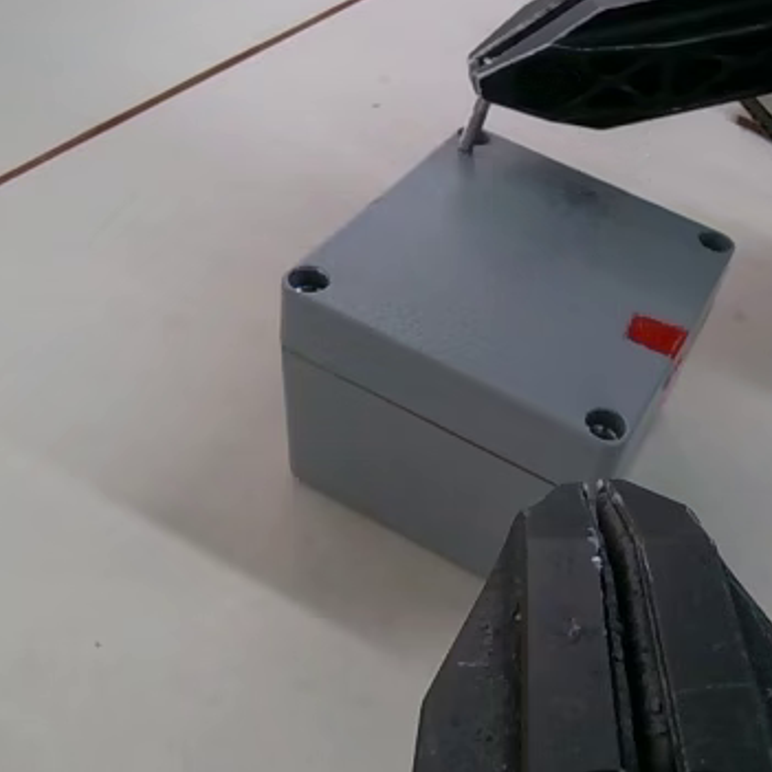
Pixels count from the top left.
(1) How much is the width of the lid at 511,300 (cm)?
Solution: The span of the lid at 511,300 from edge to edge is 7.2cm.
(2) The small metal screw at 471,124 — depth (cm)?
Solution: The camera is separated from the small metal screw at 471,124 by 19.9cm.
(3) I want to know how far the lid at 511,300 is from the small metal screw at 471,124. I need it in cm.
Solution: Straight-line distance, the lid at 511,300 to the small metal screw at 471,124: 5.3cm.
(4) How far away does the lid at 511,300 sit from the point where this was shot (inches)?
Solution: The range from the camera to the lid at 511,300 is 6.8in.
